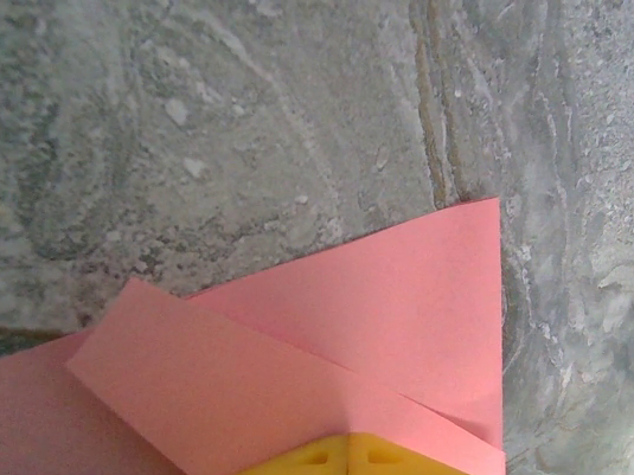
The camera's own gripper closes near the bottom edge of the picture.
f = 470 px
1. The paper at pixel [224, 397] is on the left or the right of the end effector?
Left
